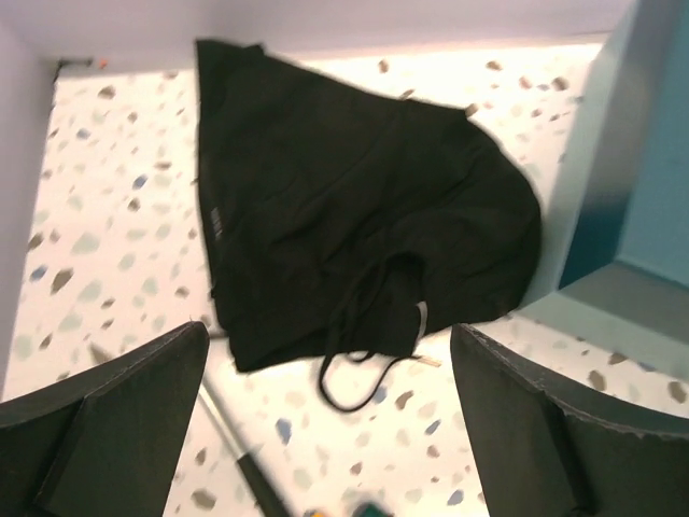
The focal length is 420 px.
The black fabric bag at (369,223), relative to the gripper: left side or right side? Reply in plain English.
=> With respect to the fingers, the black fabric bag at (369,223) is located on the right.
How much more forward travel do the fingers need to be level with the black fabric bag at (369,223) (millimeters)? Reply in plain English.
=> The forward distance from the fingertips along the gripper's axis to the black fabric bag at (369,223) is 202 mm.
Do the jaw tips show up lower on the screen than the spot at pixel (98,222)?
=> Yes.
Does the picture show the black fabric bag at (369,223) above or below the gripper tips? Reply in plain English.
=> In the picture, the black fabric bag at (369,223) is above the gripper tips.
